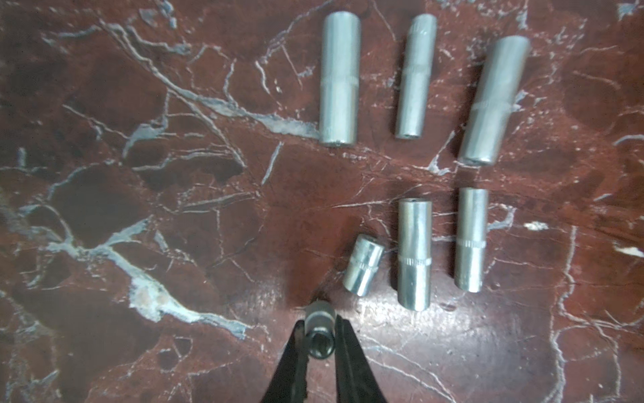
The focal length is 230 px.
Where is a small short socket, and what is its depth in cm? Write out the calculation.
Position in the image: (367, 249)
Opposite edges: (349, 260), (377, 270)
Size in pixels = sqrt((377 - 349)^2 + (270 - 260)^2) = 30 px
Physical size ≈ 1.3 cm
Distance = focal length * physical size / size in pixels = 230 * 1.3 / 30 = 10.0 cm
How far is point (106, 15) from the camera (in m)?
0.106
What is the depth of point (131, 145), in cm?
11.2
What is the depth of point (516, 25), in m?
0.102
